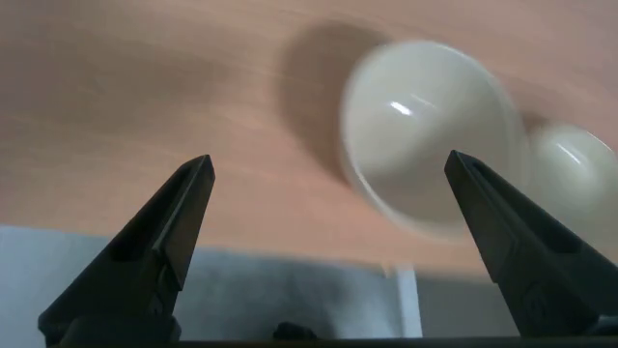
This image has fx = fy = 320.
> Report the point-to-point distance between the shallower bowl near <577, 184> and the deeper bowl near <424, 135>. (in metres)
0.197 m
> Tell me how far into the scene the spot at <41, 185> sits, measured from the camera. (in metres)
0.227 m
> Guess how far the spot at <387, 248> is from the lens. (in metres)
0.280 m
> Tell me the distance from the camera to the shallower bowl near <577, 184>. (in metres)
0.342 m
> distance camera the deeper bowl near <424, 135>
(in metres)
0.297 m
> Camera distance of the spot at <442, 210>? (in metres)
0.243 m
> camera to the spot at <266, 262> longer than camera to the spot at <261, 206>? Yes or no?
Yes
